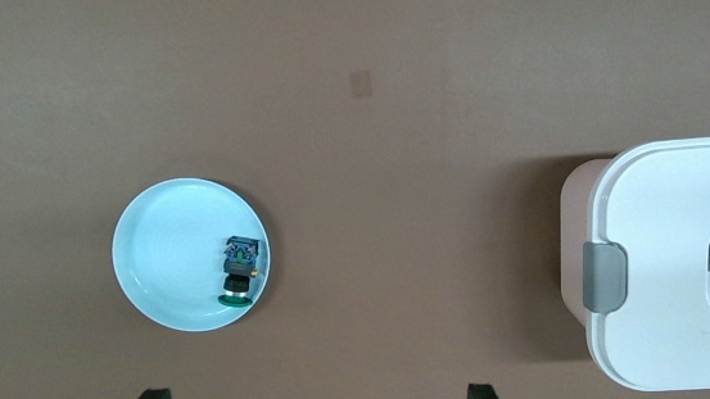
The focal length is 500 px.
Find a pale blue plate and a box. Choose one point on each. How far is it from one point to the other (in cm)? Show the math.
Pale blue plate: at (157, 267), depth: about 60.2 cm
Box: at (673, 267), depth: about 44.3 cm
Gap across the image: about 52.6 cm
Depth gap = 60.2 - 44.3 = 15.9 cm
Total distance = sqrt(gap across the image^2 + depth gap^2) = sqrt(52.6^2 + 15.9^2) = 55.0 cm
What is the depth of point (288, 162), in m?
0.587
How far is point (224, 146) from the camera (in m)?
0.584
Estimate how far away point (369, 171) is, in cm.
58.9
